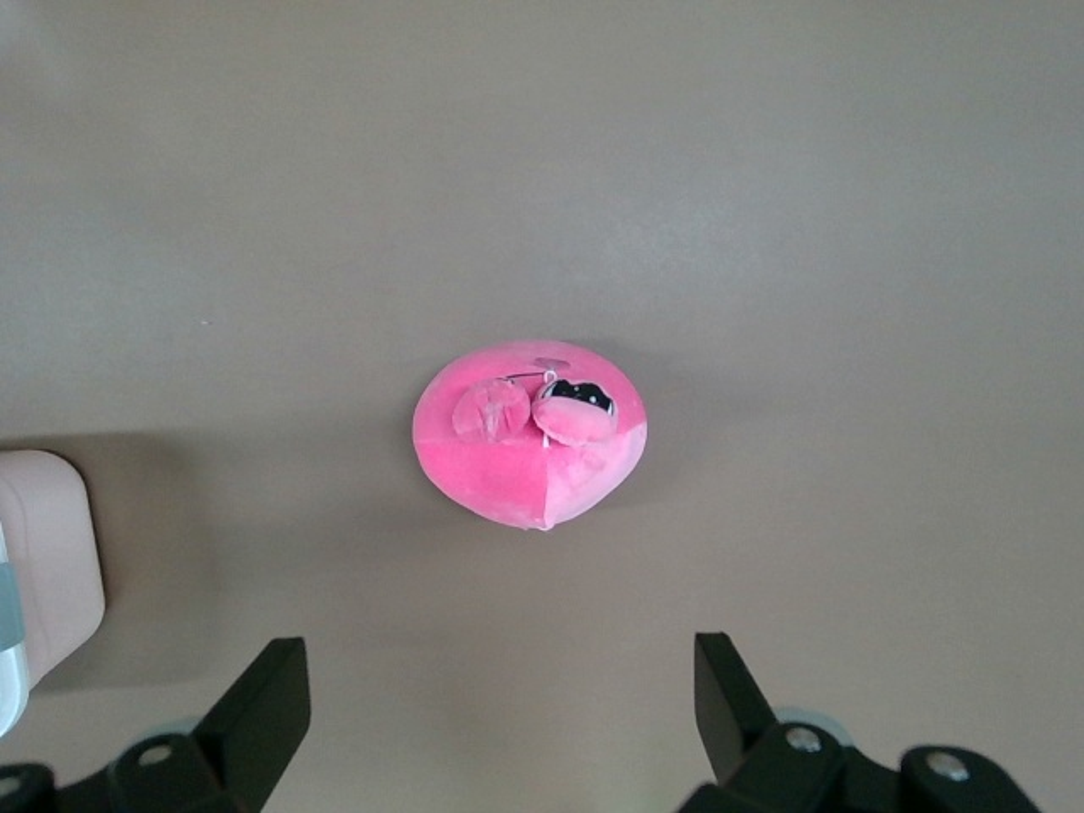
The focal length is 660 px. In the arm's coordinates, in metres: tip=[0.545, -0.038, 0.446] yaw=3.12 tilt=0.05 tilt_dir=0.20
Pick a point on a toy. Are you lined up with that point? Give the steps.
Toy: pixel (530, 434)
Where the gripper would land: (545, 443)
Offset right in the picture: about -0.009 m
Offset up in the picture: about 0.006 m
Picture right, in the arm's axes = (cos(yaw), sin(yaw)) = (cos(3.12), sin(3.12)) = (-1.000, 0.022)
Picture up, in the arm's axes = (-sin(yaw), cos(yaw)) = (-0.022, -1.000)
Move = offset right * picture right + offset up * picture up = -0.009 * (-1.000, 0.022) + 0.006 * (-0.022, -1.000) = (0.009, -0.006) m
Goal = tip + move = (0.545, -0.038) + (0.009, -0.006) = (0.554, -0.044) m
Length of the move = sqrt(0.009^2 + (-0.006)^2) = 0.011 m
Lined up (within 0.02 m)? 0.011 < 0.02, so yes
